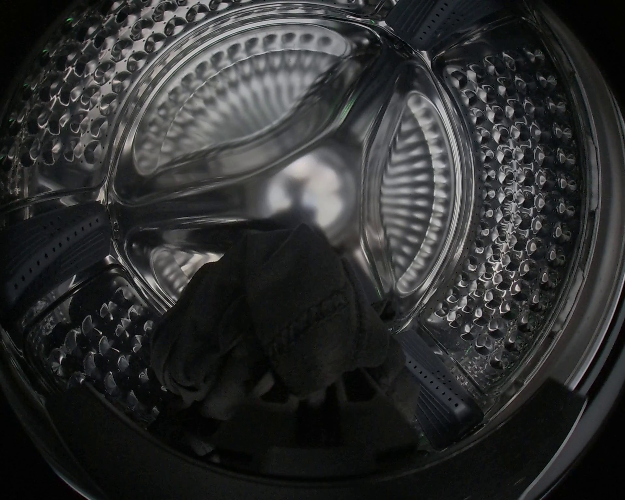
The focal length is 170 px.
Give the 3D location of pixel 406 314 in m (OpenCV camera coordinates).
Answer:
(0.159, 0.109, 0.248)

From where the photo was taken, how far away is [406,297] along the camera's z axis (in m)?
0.242

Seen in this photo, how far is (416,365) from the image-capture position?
6.42 inches

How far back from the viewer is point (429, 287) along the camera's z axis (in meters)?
0.250

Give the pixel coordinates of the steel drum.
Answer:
(513, 194)

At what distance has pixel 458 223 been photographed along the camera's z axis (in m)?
0.220

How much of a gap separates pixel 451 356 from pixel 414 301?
10.6 centimetres

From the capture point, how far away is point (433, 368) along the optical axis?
0.154 meters

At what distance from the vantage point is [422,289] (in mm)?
251

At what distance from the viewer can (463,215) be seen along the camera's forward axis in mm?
211

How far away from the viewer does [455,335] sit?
7.09 inches

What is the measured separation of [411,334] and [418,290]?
7.3 cm

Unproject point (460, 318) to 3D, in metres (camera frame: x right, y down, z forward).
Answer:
(0.218, 0.101, 0.187)
